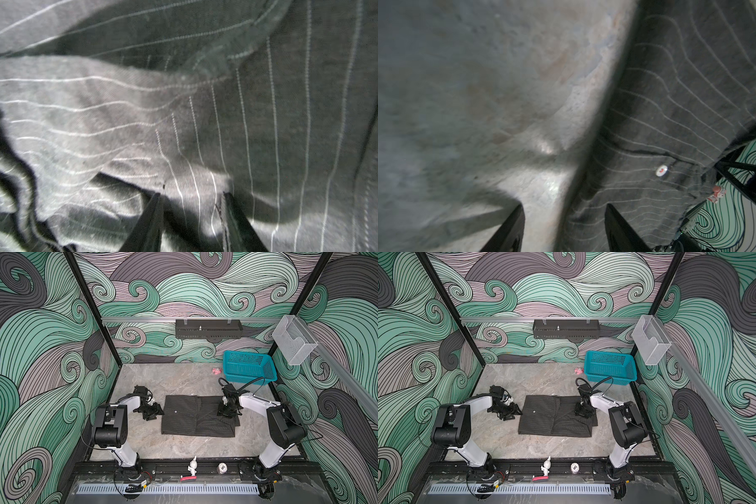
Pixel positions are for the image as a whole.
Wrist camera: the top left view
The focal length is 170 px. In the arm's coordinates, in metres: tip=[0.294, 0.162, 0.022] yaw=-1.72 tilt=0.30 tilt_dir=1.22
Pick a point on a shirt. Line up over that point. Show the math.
Shirt: pixel (284, 85)
Spot straight below the gripper: (192, 191)
Error right in the image ≈ 0.037 m
Error up in the image ≈ 0.062 m
Image right, in the arm's axes = (cos(yaw), sin(yaw)) = (cos(-1.72), sin(-1.72)) = (-0.149, -0.989)
Image up, in the arm's axes = (-sin(yaw), cos(yaw)) = (0.989, -0.149)
Move = error right × image right + error up × image up = 0.037 × (-0.149, -0.989) + 0.062 × (0.989, -0.149) = (0.056, -0.046) m
Goal = tip + move = (0.294, 0.162) + (0.056, -0.046) = (0.350, 0.116) m
Distance to move = √(0.056² + (-0.046)²) = 0.072 m
Lined up before moving (within 0.02 m)? 0.072 ≥ 0.02, so no
